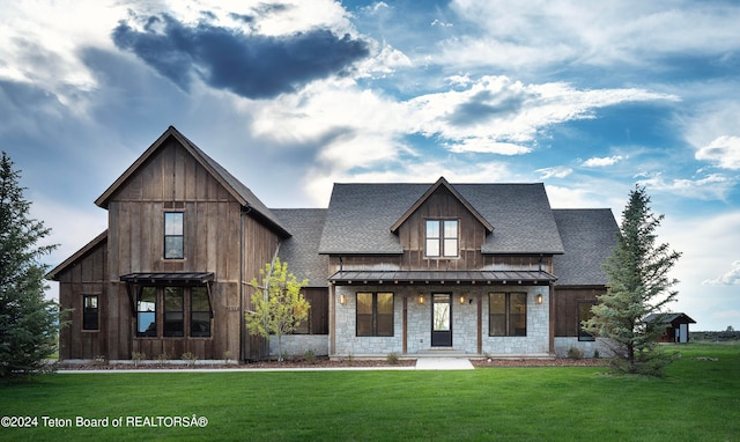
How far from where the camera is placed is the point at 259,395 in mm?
17188

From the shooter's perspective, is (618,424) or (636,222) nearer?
(618,424)

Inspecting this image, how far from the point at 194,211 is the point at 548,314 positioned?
617 inches

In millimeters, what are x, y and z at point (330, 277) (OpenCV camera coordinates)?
(-1735, 2439, 28922)

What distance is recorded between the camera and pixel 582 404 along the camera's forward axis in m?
15.8

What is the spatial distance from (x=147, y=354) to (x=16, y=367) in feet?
21.0

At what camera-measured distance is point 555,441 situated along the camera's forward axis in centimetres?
1203

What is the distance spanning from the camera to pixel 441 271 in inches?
1153

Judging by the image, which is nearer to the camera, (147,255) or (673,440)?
(673,440)

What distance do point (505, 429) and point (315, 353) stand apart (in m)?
18.9

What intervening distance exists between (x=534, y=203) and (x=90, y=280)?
2088 cm

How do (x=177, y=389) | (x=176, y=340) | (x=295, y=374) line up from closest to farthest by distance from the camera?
1. (x=177, y=389)
2. (x=295, y=374)
3. (x=176, y=340)

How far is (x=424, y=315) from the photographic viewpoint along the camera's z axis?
2902cm

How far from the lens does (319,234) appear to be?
3550 cm

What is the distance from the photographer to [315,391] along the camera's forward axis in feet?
58.4

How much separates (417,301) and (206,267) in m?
9.13

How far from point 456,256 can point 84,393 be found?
54.4ft

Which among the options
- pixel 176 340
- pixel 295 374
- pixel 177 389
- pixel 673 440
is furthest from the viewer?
pixel 176 340

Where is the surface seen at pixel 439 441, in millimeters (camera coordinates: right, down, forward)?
(1260, 3968, 11977)

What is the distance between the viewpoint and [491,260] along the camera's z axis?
96.6ft

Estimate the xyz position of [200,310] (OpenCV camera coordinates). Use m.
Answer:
(-6.84, 3.62, 26.86)

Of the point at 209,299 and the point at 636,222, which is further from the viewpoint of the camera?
the point at 209,299

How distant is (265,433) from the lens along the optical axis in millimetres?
12555
